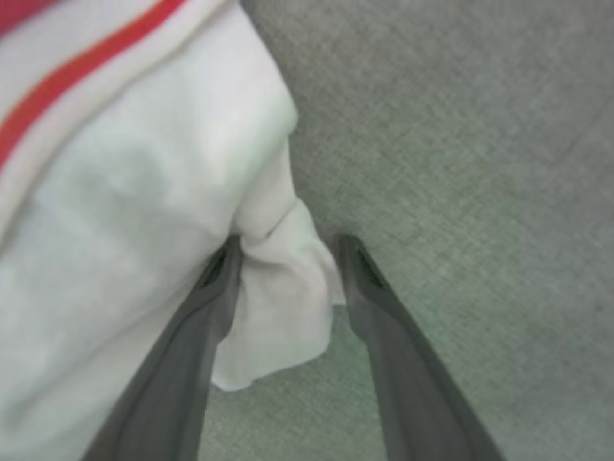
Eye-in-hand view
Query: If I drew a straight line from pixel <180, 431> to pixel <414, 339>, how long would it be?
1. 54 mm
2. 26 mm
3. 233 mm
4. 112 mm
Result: 1
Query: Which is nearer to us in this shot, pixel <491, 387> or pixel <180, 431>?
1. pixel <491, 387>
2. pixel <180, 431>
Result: 2
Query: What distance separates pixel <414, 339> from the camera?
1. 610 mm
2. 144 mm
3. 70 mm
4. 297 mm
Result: 3
